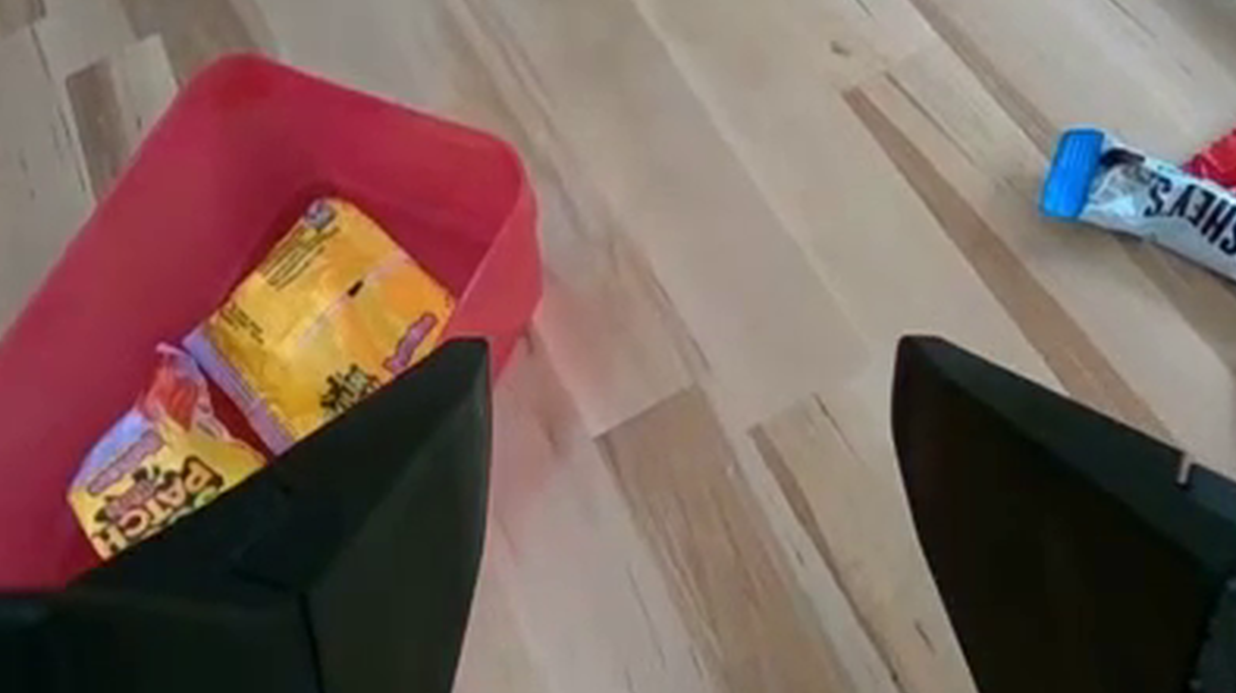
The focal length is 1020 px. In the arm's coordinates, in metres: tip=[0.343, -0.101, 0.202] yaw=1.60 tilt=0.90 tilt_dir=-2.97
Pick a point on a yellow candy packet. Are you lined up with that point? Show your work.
Yellow candy packet: at (337, 312)
Where the gripper would land if lowered vertically: (776, 635)
Offset right in the picture ≈ -0.138 m
Offset up in the picture ≈ 0.101 m
Picture right, in the arm's axes = (cos(yaw), sin(yaw)) = (cos(1.60), sin(1.60)) = (-0.029, 1.000)
Picture up, in the arm's axes = (-sin(yaw), cos(yaw)) = (-1.000, -0.029)
Move = offset right × picture right + offset up × picture up = -0.138 × (-0.029, 1.000) + 0.101 × (-1.000, -0.029) = (-0.097, -0.141) m
New position = tip + move = (0.343, -0.101) + (-0.097, -0.141) = (0.246, -0.242) m
Length of the move = √((-0.097)² + (-0.141)²) = 0.171 m
Lined up (within 0.02 m)? 0.171 ≥ 0.02, so no
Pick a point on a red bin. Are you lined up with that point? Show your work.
Red bin: at (268, 139)
Where the gripper would land if lowered vertically: (776, 635)
Offset right in the picture ≈ -0.162 m
Offset up in the picture ≈ 0.158 m
Picture right, in the arm's axes = (cos(yaw), sin(yaw)) = (cos(1.60), sin(1.60)) = (-0.029, 1.000)
Picture up, in the arm's axes = (-sin(yaw), cos(yaw)) = (-1.000, -0.029)
Move = offset right × picture right + offset up × picture up = -0.162 × (-0.029, 1.000) + 0.158 × (-1.000, -0.029) = (-0.153, -0.167) m
New position = tip + move = (0.343, -0.101) + (-0.153, -0.167) = (0.190, -0.268) m
Length of the move = √((-0.153)² + (-0.167)²) = 0.226 m
Lined up (within 0.02 m)? 0.226 ≥ 0.02, so no
